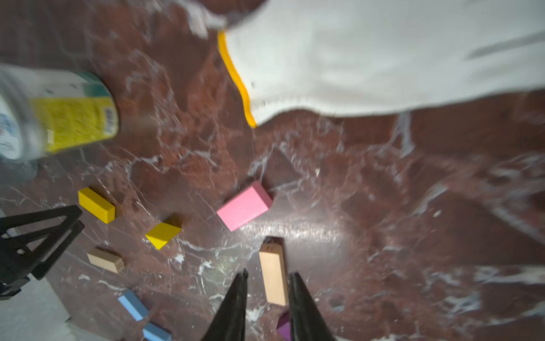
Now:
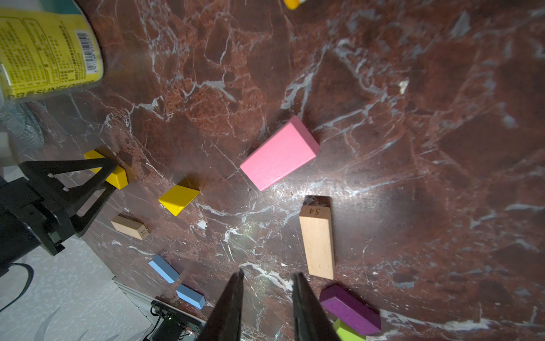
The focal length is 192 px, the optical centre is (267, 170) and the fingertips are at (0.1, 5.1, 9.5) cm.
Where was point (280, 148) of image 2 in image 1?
[245, 202]
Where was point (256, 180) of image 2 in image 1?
[228, 222]
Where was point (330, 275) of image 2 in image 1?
[283, 301]
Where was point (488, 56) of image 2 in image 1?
[355, 163]
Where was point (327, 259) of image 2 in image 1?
[280, 287]
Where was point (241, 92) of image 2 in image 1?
[221, 161]
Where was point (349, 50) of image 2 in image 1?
[287, 148]
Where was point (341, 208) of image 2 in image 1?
[289, 246]
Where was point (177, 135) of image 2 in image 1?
[169, 183]
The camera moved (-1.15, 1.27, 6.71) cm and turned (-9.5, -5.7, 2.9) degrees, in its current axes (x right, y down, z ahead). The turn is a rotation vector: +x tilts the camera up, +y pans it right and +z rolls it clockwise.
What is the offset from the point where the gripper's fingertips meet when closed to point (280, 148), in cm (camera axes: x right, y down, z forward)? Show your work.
Match in image 1: (245, 202)
Lens distortion: small, but non-square pixels can throw off triangulation
Depth by eye ≈ 14.1 cm
Right of the camera = (x − centre x) × depth ÷ focal length = (280 − 267) × 14.1 ÷ 192 = 1.0 cm
Down from the camera = (y − centre y) × depth ÷ focal length = (148 − 170) × 14.1 ÷ 192 = -1.6 cm
Offset = (right, down, depth) − fingertips = (1.0, -1.6, 14.1) − (0.1, 5.1, 9.5) = (0.9, -6.7, 4.6) cm
Between the fingers? no
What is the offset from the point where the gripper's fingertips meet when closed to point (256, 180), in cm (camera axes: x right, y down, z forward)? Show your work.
Match in image 1: (228, 222)
Lens distortion: small, but non-square pixels can throw off triangulation
Depth by eye ≈ 16.5 cm
Right of the camera = (x − centre x) × depth ÷ focal length = (256 − 267) × 16.5 ÷ 192 = -0.9 cm
Down from the camera = (y − centre y) × depth ÷ focal length = (180 − 170) × 16.5 ÷ 192 = 0.9 cm
Offset = (right, down, depth) − fingertips = (-0.9, 0.9, 16.5) − (0.1, 5.1, 9.5) = (-1.0, -4.2, 7.0) cm
Between the fingers? no
